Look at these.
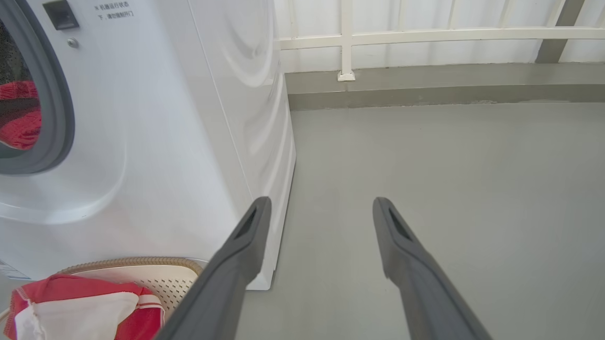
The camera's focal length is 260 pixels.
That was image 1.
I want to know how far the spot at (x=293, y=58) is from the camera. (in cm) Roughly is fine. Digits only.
95
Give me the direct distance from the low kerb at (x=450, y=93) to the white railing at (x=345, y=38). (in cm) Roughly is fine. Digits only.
42
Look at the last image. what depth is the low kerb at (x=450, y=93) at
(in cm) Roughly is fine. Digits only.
87
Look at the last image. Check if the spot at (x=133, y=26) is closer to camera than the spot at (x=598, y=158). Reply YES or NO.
YES
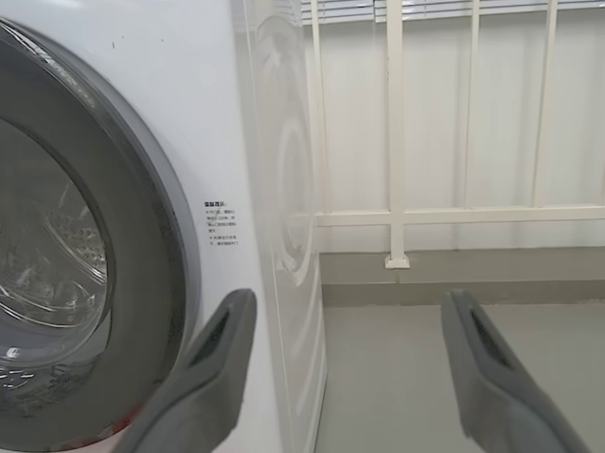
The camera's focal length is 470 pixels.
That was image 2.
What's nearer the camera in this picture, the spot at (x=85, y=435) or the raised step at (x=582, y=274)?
spot at (x=85, y=435)
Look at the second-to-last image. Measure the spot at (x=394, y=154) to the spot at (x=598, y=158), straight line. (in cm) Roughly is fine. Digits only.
52
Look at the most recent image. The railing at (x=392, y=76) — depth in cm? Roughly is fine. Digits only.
105
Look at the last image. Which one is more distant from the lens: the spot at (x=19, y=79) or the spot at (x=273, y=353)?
spot at (x=273, y=353)
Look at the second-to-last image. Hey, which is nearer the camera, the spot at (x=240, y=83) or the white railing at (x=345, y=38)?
spot at (x=240, y=83)
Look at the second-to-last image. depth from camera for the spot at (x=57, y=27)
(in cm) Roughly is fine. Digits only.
20
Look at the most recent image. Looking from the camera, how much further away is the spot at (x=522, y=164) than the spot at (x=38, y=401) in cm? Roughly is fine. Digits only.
69
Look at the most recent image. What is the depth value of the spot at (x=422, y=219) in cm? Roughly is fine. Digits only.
117
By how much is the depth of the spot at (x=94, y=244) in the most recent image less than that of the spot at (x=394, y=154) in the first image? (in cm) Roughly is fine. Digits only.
21
